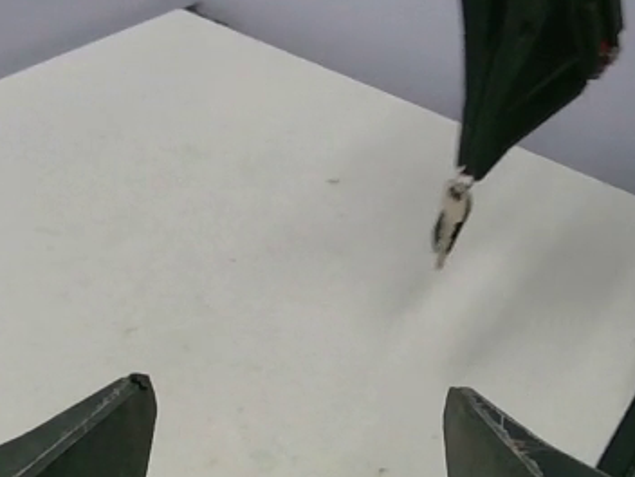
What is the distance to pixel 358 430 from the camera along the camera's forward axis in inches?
18.03

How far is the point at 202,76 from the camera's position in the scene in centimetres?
81.9

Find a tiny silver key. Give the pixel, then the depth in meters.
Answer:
[448,223], 0.401 meters

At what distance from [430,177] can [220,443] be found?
35.8cm

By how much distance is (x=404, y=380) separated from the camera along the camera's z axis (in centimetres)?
49.5

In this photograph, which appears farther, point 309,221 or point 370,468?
point 309,221

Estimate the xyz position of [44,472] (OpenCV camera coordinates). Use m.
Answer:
(-0.036, 0.031, 0.091)

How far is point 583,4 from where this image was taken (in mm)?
349

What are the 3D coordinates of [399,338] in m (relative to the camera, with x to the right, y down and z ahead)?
(0.061, 0.075, 0.525)

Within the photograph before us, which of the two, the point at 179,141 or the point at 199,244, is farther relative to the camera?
the point at 179,141

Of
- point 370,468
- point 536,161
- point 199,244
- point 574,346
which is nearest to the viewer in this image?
point 370,468

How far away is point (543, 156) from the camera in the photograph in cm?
79.7

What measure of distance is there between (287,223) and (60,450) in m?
0.526

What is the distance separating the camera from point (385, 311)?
1.793 feet

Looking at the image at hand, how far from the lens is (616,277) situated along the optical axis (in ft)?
1.970

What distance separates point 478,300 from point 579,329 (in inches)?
3.18

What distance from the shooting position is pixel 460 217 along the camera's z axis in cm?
39.8

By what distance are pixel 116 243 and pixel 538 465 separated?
0.531 metres
